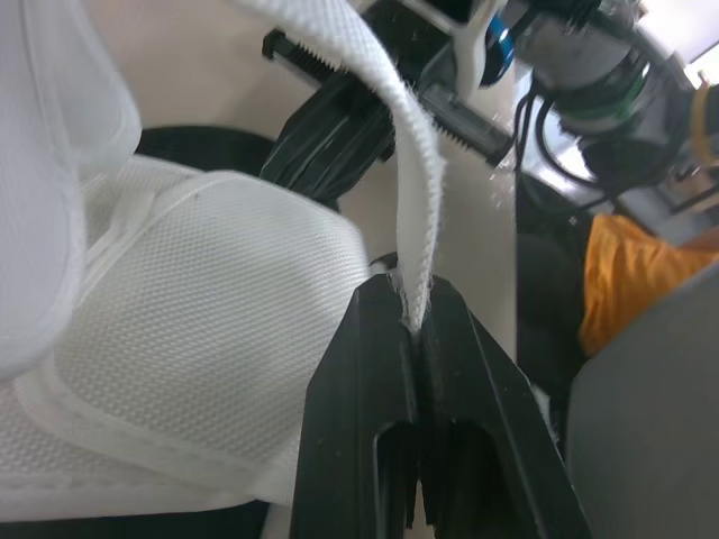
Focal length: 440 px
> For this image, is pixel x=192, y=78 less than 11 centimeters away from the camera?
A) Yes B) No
B
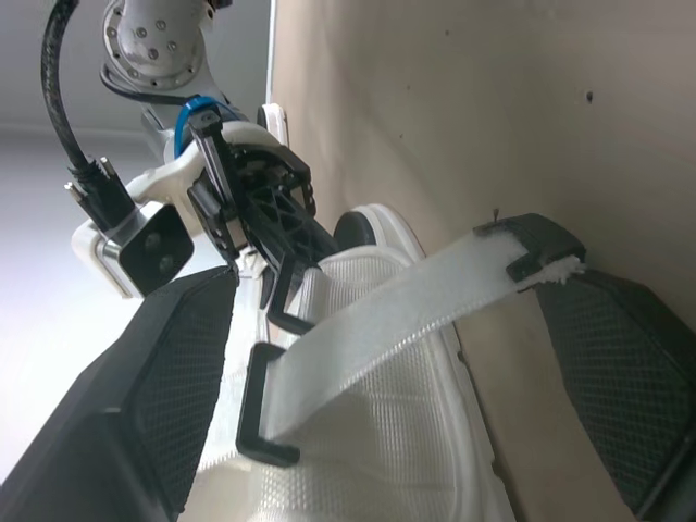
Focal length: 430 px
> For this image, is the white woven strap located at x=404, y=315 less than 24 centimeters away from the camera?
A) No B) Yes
B
